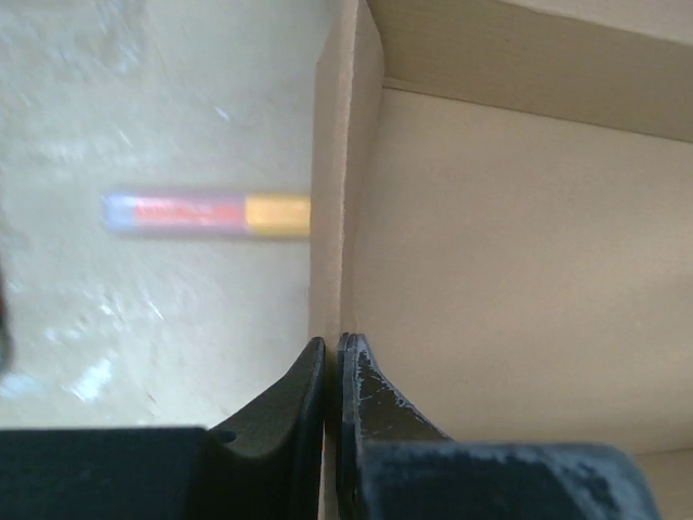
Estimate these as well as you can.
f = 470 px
i need the depth for the surface at <404, 366> I'd estimate 19.9 cm.
Determine whether the surface at <352, 421> or the surface at <690, 142> is closer to the camera. It's the surface at <352, 421>.
Which has more distance from the camera: the surface at <50, 243> or the surface at <394, 145>? The surface at <50, 243> is the farther one.
How far from the surface at <690, 142> is the surface at <352, 421>? Around 29.1 cm.
Estimate the true distance between the surface at <394, 145> and the surface at <404, 366>. 9.7 cm
How far is the surface at <217, 72> located from the surface at <50, 243>? Estimated: 12.7 cm.
i need the depth for the surface at <217, 72> Looks like 26.1 cm.
